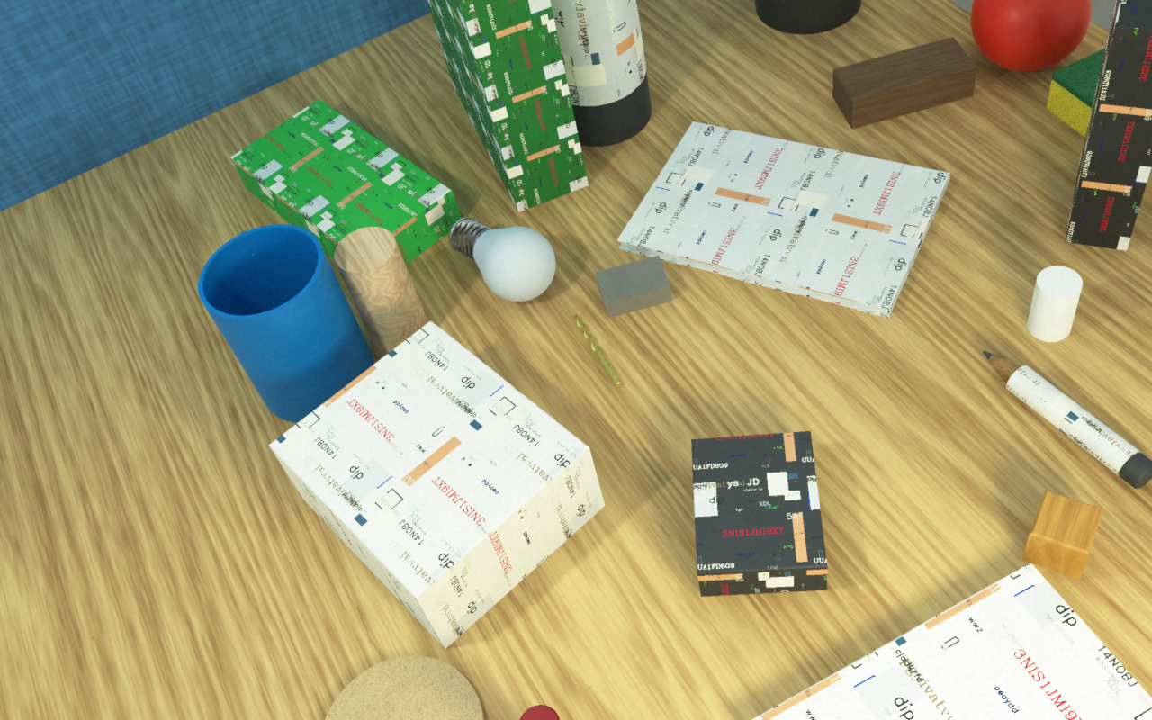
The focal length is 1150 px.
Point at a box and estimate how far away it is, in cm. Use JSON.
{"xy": [441, 479], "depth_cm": 64.4}
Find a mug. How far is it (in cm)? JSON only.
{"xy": [292, 334], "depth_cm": 70.5}
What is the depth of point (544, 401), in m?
0.75
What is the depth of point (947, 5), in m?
0.94
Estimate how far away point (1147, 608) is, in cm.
59.8
